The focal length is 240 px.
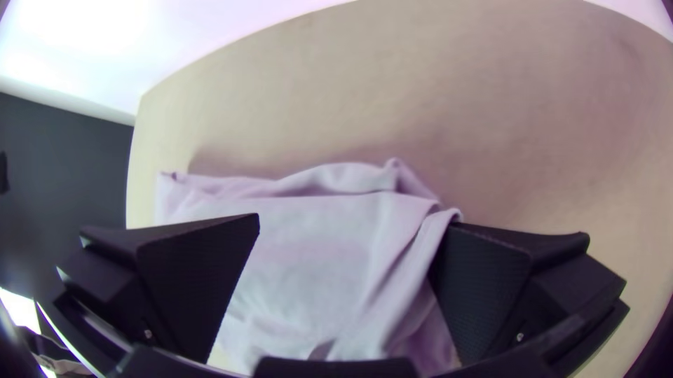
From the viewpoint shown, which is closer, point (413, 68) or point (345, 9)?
point (413, 68)

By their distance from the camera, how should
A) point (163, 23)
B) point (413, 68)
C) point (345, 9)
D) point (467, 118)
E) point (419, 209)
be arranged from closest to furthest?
point (419, 209) < point (467, 118) < point (413, 68) < point (345, 9) < point (163, 23)

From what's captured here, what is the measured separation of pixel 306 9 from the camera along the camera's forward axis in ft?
0.659

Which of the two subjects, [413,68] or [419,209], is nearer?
[419,209]

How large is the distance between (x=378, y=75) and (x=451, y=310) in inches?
5.66

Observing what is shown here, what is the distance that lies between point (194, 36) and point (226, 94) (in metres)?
0.127

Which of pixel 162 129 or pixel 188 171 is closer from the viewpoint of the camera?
pixel 188 171

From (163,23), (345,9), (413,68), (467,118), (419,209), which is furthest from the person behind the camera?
(163,23)

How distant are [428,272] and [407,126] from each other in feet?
0.287

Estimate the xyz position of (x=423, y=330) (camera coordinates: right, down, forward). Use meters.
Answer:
(0.046, 0.089, 0.096)

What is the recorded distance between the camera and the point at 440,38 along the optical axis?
0.448ft

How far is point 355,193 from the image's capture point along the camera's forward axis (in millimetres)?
121

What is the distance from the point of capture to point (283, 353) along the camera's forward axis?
0.125 meters

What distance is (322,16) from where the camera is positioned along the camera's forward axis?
191 millimetres

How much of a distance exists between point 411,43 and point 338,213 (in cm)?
12.3

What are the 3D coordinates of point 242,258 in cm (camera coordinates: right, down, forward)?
(-3.6, 3.9, 8.5)

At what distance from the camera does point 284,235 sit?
0.132 metres

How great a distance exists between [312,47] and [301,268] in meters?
0.170

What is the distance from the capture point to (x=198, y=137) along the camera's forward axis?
264 mm

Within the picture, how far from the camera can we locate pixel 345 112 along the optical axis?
165mm

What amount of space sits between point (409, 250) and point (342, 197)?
0.044 meters

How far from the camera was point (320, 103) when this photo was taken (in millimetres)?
177

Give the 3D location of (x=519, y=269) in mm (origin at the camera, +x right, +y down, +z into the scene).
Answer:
(44, 26, 40)
